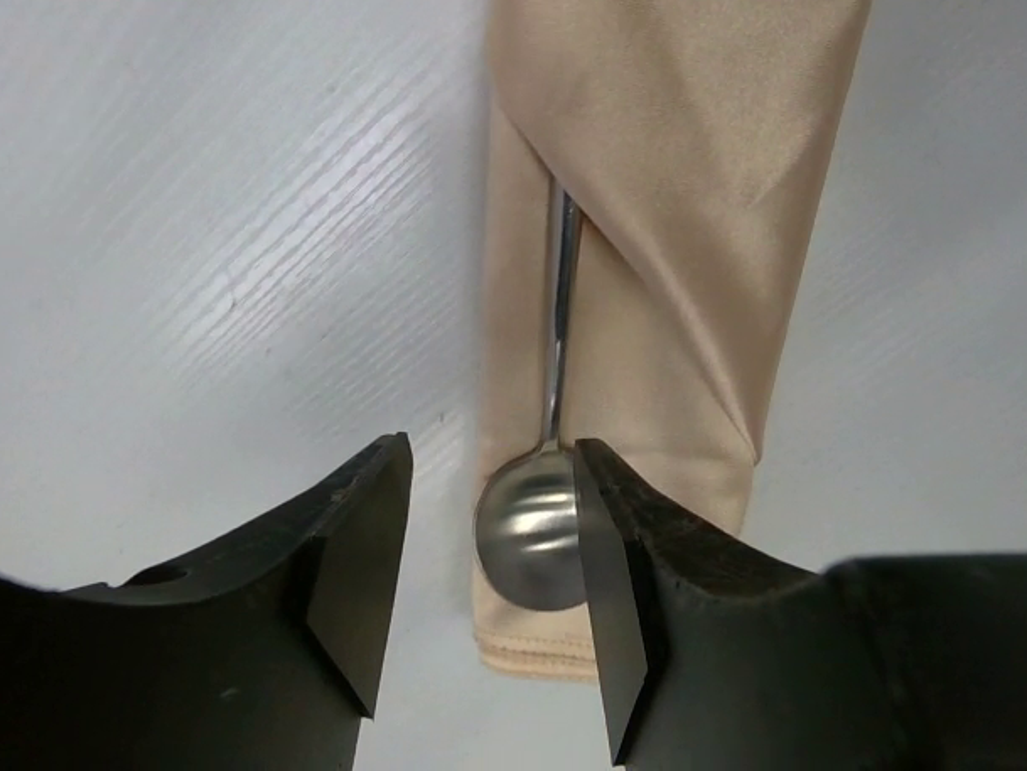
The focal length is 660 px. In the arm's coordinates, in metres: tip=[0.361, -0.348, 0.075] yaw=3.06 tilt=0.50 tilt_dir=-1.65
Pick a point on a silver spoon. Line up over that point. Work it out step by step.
Silver spoon: pixel (523, 518)
Going straight down, the gripper lands at: (496, 363)
Gap right in the image ≈ 0.008 m
Gap up in the image ≈ -0.045 m
Image right, in the arm's axes = (cos(yaw), sin(yaw)) = (cos(3.06), sin(3.06)) = (-0.997, 0.082)
Image up, in the arm's axes = (-sin(yaw), cos(yaw)) = (-0.082, -0.997)
Move = gap right × image right + gap up × image up = 0.008 × (-0.997, 0.082) + (-0.045) × (-0.082, -0.997) = (-0.004, 0.046) m
Goal = tip + move = (0.361, -0.348) + (-0.004, 0.046) = (0.357, -0.302) m
Distance to move = √((-0.004)² + 0.046²) = 0.046 m
Lined up before the move (within 0.02 m)? 0.046 ≥ 0.02, so no
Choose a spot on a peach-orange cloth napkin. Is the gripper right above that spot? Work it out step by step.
Peach-orange cloth napkin: pixel (673, 88)
Going straight down, the gripper lands at: (496, 363)
Gap right in the image ≈ 0.046 m
Gap up in the image ≈ 0.075 m
Image right, in the arm's axes = (cos(yaw), sin(yaw)) = (cos(3.06), sin(3.06)) = (-0.997, 0.082)
Image up, in the arm's axes = (-sin(yaw), cos(yaw)) = (-0.082, -0.997)
Move = gap right × image right + gap up × image up = 0.046 × (-0.997, 0.082) + 0.075 × (-0.082, -0.997) = (-0.052, -0.071) m
Goal = tip + move = (0.361, -0.348) + (-0.052, -0.071) = (0.309, -0.419) m
Distance to move = √((-0.052)² + (-0.071)²) = 0.088 m
Lined up (within 0.02 m)? 0.088 ≥ 0.02, so no
